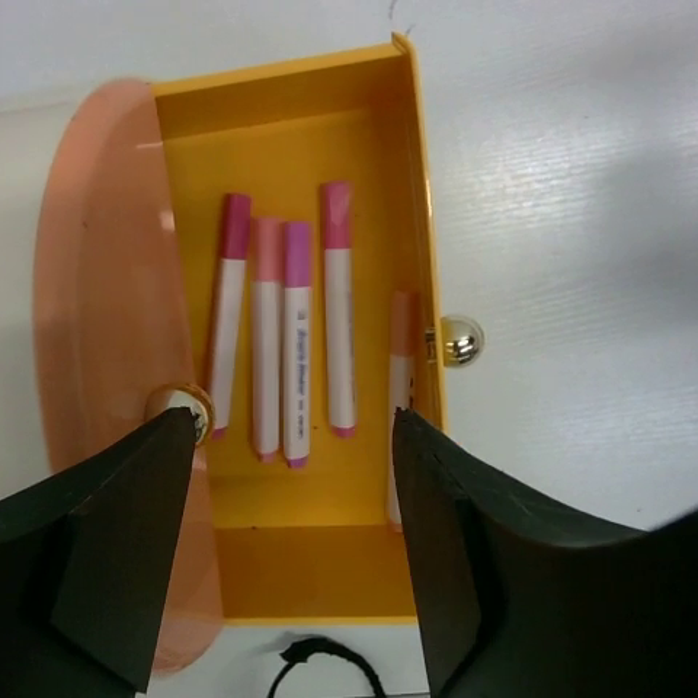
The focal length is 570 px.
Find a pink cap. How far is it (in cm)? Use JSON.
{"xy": [335, 192], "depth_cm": 26.0}
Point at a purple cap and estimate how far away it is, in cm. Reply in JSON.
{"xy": [300, 250], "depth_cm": 26.6}
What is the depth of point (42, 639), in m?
0.069
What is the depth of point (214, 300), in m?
0.279
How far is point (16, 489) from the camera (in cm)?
14.3
